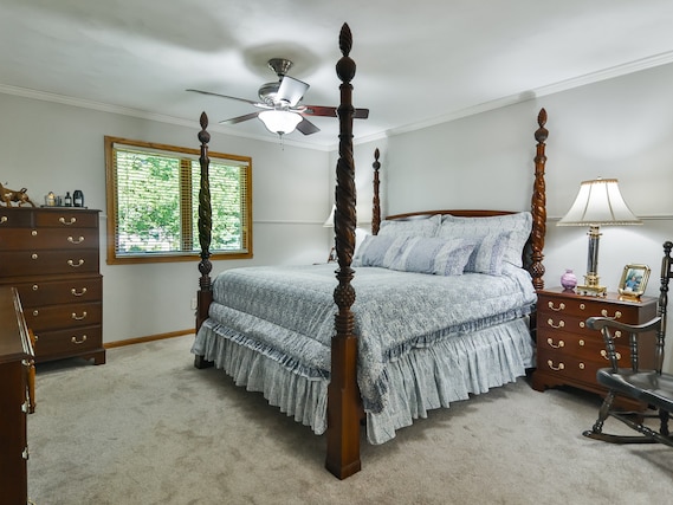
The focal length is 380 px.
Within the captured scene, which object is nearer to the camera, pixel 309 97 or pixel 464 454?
pixel 464 454

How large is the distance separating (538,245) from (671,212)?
0.87 m

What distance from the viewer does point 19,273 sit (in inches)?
123

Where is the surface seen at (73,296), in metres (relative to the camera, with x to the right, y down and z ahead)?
(-2.31, 0.39, 3.35)

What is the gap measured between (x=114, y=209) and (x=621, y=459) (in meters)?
4.50

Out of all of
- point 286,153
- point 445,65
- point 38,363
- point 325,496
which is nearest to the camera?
point 325,496

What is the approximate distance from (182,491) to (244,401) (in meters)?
0.96

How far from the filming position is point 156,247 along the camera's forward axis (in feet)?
13.9

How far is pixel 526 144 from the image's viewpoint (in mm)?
3515

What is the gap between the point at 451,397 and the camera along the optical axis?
2.47 meters

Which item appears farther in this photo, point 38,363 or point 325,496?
point 38,363

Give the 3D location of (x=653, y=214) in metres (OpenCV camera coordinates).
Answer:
(2.29, -0.27, 2.81)

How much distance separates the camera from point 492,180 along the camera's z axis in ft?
12.4

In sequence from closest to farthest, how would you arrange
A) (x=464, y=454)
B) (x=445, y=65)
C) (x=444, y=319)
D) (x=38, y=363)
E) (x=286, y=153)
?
(x=464, y=454) < (x=444, y=319) < (x=445, y=65) < (x=38, y=363) < (x=286, y=153)

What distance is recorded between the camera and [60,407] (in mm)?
2602

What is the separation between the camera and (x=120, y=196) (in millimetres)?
3955

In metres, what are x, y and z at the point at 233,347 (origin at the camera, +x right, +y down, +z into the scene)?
(-0.79, 0.73, 2.94)

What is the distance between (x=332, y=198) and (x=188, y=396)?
3.62 meters

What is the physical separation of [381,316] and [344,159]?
0.86 metres

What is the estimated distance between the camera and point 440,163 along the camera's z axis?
4232mm

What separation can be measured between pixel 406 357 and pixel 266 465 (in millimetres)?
956

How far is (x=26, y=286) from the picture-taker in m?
3.13

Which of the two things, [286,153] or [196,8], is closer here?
[196,8]
